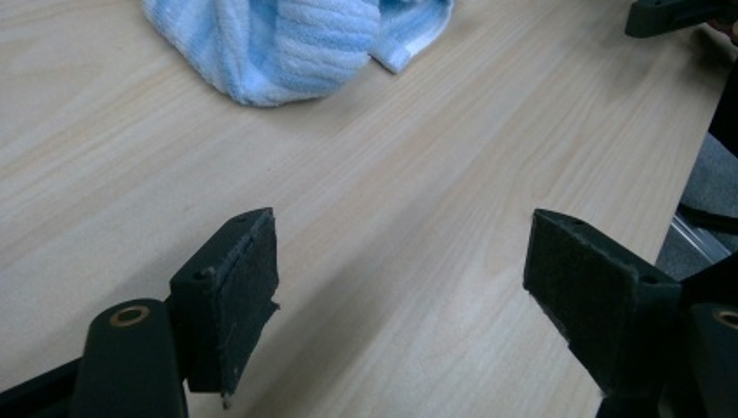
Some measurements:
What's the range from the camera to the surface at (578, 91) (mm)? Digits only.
233
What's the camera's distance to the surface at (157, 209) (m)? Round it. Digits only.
0.13
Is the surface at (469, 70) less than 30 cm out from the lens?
yep
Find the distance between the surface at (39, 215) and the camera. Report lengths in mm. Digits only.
121
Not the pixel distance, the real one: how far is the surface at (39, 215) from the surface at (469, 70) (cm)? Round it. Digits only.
20
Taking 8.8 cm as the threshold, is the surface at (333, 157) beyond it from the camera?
yep
